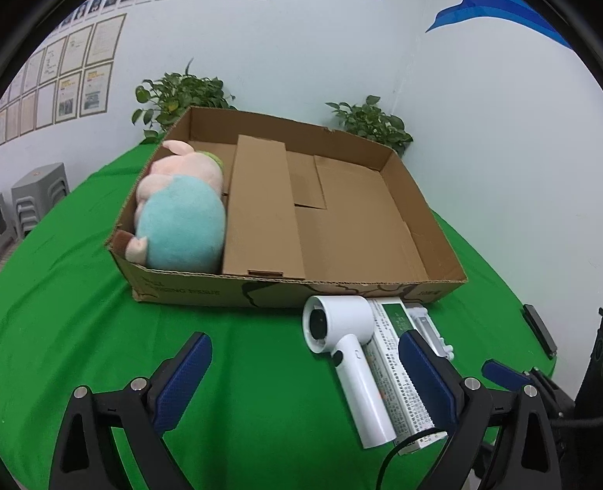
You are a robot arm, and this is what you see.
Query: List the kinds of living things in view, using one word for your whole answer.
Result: Plants
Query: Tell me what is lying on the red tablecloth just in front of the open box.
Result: The tablecloth is green, not red, and a white device with a round head and a handle is lying there with other white items.
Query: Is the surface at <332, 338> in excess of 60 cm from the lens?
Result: nope
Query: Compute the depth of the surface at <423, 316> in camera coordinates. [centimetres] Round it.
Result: 33 cm.
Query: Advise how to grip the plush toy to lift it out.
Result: Squeeze its soft body gently and lift upward.
